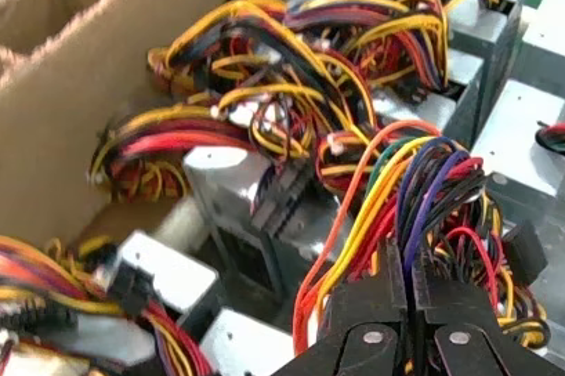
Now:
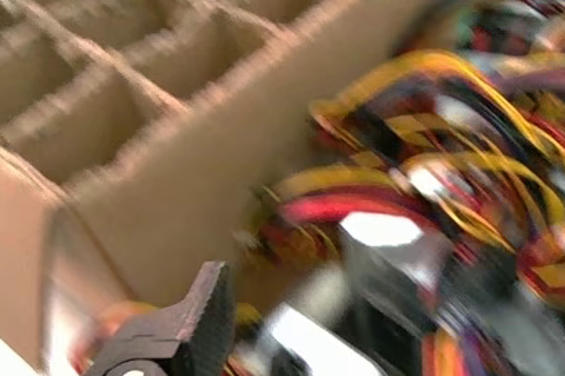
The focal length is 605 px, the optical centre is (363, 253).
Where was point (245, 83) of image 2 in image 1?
[75, 33]
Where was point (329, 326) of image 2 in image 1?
[184, 249]
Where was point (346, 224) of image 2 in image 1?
[187, 157]
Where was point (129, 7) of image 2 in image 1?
out of view
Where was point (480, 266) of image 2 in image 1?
[297, 180]
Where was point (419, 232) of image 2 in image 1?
[245, 156]
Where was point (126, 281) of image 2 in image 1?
out of view
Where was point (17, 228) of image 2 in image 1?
out of view
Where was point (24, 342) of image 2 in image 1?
out of view
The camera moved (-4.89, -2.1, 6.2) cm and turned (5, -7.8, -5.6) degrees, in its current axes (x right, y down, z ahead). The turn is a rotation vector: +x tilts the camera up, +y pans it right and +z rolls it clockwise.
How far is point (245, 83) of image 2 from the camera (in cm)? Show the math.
Same point in image 1: (75, 33)
Lens distortion: small
With the camera's turn undone = (75, 33) rotated by (-5, 7.8, 5.6) degrees = (195, 79)
Parallax in x = 195 - 245 = -50 px
Pixels from centre = 195 - 363 = -168 px
Depth = (focal length * move right - pixels from centre * move ahead) / parallax = (605 * (-4.89) - (-168) * 6.2) / (-50) = (-2958.45 - (-1041.6)) / (-50) = -1916.85 / (-50) = 38.3 cm
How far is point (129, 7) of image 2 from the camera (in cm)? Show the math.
Same point in image 1: out of view, so can't triangulate
Depth by eye ~ 48.1 cm
